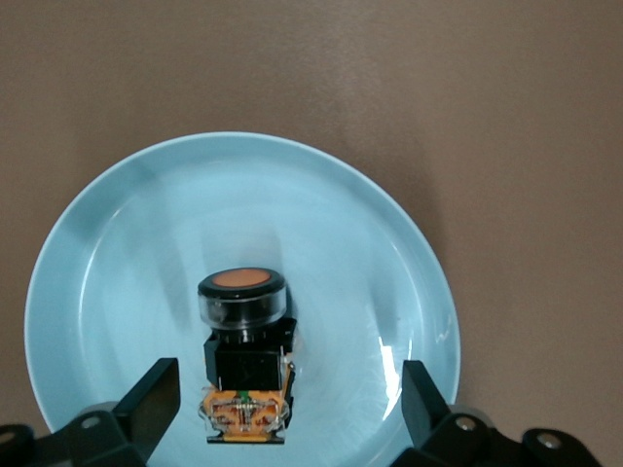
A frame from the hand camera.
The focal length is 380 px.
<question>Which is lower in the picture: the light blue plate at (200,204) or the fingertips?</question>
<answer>The fingertips</answer>
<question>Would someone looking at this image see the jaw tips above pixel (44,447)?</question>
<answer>Yes</answer>
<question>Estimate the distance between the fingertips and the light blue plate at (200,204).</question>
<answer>Approximately 8.6 cm</answer>
